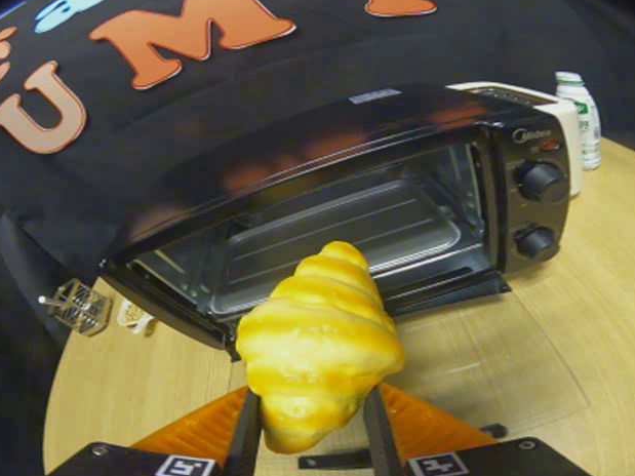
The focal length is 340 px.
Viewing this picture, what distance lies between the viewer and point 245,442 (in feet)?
0.291

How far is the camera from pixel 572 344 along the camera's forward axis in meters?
0.222

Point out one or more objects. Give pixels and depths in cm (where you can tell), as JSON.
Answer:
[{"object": "bottle", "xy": [588, 120]}, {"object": "croissant", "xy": [319, 349], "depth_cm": 12.2}, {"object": "toaster oven", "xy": [357, 200]}]

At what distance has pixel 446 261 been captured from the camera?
0.956ft

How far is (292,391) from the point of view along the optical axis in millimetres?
119

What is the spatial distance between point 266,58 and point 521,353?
2.300 ft

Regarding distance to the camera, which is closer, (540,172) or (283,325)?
(283,325)

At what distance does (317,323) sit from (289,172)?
0.128 meters

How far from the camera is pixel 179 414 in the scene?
1.031 ft

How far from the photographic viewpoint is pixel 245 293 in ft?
1.091

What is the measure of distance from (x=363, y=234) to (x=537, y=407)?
0.850 feet

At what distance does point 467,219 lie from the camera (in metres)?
0.294

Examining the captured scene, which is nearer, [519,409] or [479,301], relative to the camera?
[519,409]

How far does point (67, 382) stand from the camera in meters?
0.486

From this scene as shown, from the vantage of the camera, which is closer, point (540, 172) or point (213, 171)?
point (540, 172)

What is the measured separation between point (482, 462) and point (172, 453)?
0.092 metres

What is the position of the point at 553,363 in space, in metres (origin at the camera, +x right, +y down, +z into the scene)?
(0.205, 0.116, 0.217)

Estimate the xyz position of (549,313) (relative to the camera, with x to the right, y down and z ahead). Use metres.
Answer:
(0.223, 0.075, 0.258)
